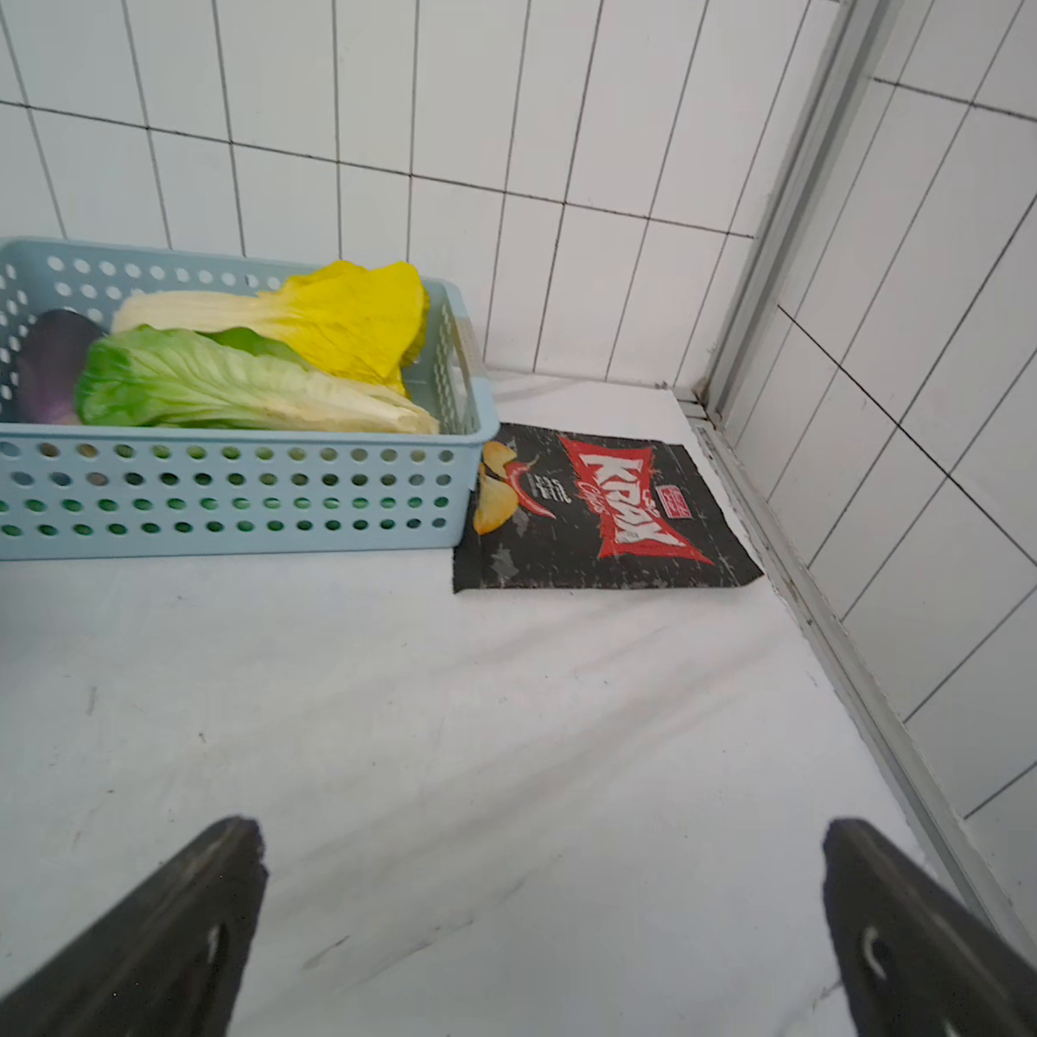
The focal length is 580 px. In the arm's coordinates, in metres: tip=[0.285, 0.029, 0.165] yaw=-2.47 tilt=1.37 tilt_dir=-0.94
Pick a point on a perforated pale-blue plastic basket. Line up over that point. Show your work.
Perforated pale-blue plastic basket: pixel (139, 503)
Spot straight below the gripper: below the picture
Error right in the picture ≈ -0.187 m
Error up in the picture ≈ 0.189 m
Picture right, in the arm's axes = (cos(yaw), sin(yaw)) = (cos(-2.47), sin(-2.47)) = (-0.783, -0.622)
Picture up, in the arm's axes = (-sin(yaw), cos(yaw)) = (0.622, -0.783)
Move = error right × picture right + error up × picture up = -0.187 × (-0.783, -0.622) + 0.189 × (0.622, -0.783) = (0.264, -0.032) m
New position = tip + move = (0.285, 0.029) + (0.264, -0.032) = (0.549, -0.003) m
Distance to move = √(0.264² + (-0.032)²) = 0.266 m
Lined up before moving (within 0.02 m)? 0.266 ≥ 0.02, so no
